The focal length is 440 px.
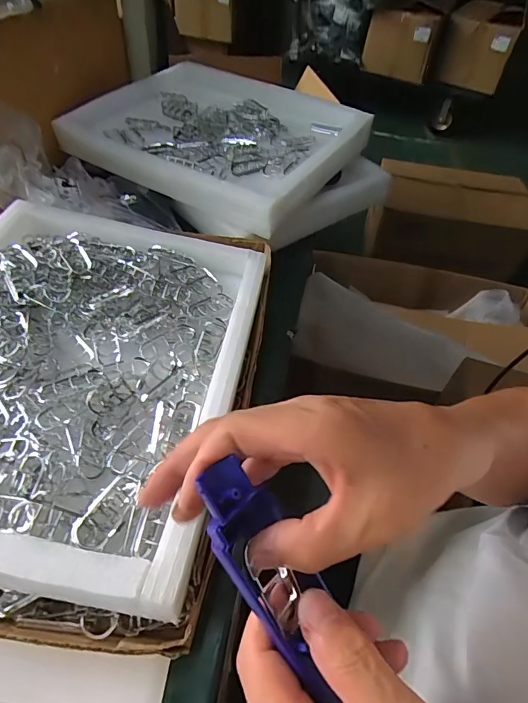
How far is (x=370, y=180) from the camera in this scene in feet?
2.026

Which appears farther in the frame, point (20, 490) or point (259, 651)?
point (20, 490)

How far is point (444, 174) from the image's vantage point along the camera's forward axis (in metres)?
1.553

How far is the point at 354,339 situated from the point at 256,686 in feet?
2.596

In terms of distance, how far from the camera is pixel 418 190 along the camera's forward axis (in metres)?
1.463

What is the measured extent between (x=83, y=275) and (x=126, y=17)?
21.21 inches

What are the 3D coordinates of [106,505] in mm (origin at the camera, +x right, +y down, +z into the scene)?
(-101, 100, 281)

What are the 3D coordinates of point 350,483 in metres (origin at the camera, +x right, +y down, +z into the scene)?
(0.039, 0.060, 0.198)

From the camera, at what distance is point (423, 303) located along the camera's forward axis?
117.1 cm

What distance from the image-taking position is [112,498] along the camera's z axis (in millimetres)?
284

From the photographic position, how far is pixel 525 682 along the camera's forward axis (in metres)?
0.228

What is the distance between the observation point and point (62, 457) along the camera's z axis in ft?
1.016

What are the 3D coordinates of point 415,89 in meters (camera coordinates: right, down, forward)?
(0.781, -1.349, 2.237)

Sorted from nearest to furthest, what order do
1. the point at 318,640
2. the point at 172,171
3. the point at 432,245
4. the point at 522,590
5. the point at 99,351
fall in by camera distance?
1. the point at 318,640
2. the point at 522,590
3. the point at 99,351
4. the point at 172,171
5. the point at 432,245

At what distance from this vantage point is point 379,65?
2.124 metres

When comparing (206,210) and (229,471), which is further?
(206,210)

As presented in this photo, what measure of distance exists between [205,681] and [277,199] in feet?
1.423

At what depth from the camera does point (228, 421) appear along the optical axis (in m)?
0.214

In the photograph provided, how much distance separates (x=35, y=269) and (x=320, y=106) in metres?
0.487

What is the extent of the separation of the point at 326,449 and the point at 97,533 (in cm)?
16.6

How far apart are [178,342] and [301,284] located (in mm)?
589

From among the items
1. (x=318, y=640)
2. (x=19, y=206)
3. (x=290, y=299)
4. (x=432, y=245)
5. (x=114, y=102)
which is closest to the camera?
(x=318, y=640)

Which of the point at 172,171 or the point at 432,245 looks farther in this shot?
the point at 432,245
